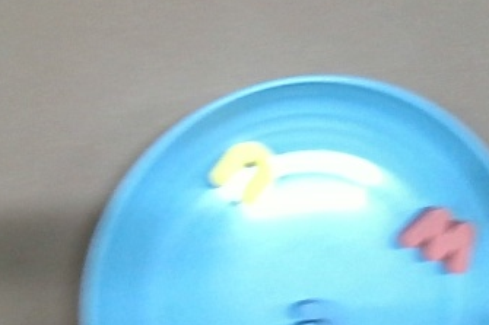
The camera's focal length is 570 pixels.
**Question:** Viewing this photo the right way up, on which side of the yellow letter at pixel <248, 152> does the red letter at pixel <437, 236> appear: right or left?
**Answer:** right

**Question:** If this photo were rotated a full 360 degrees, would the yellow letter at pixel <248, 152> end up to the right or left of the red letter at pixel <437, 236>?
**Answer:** left

